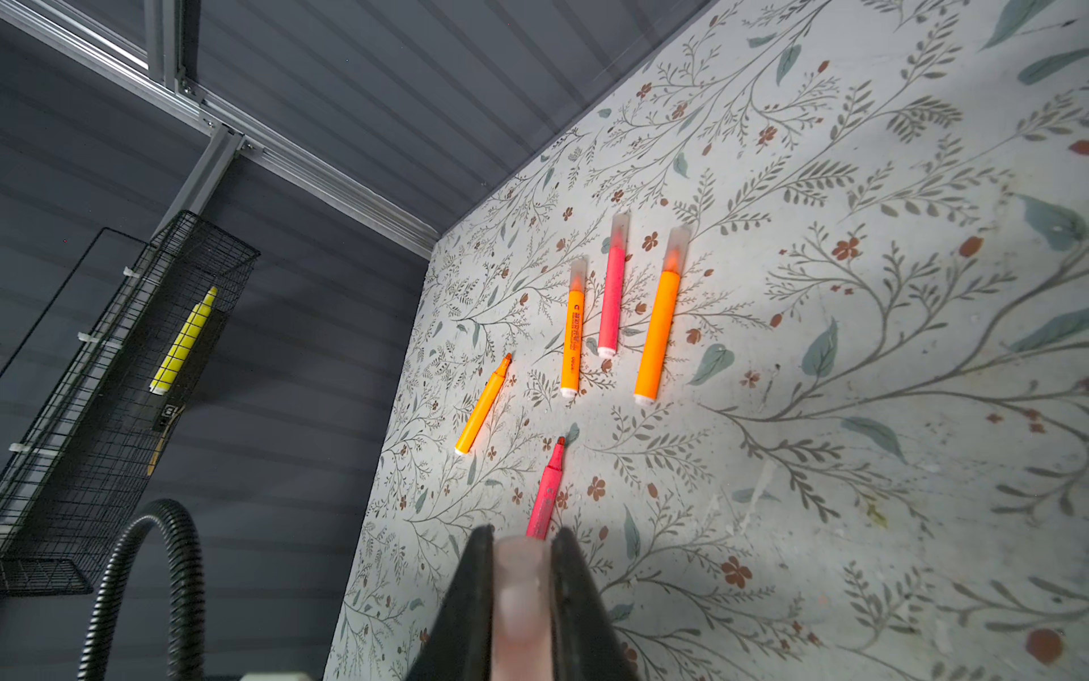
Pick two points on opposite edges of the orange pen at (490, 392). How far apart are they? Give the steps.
Real size ≈ 11.9 cm
Endpoints: (459, 453), (510, 354)
Size in pixels = √((510 − 459)² + (453 − 354)²) = 111 px
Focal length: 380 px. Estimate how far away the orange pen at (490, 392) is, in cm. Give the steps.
Distance from the camera = focal length × real size / size in pixels = 380 × 11.9 / 111 = 40.7 cm
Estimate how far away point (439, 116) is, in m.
0.593
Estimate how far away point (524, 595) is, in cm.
7.4
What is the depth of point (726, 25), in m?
0.358
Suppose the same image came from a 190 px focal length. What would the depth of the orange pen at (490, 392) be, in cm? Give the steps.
Distance from the camera = focal length × real size / size in pixels = 190 × 11.9 / 111 = 20.4 cm
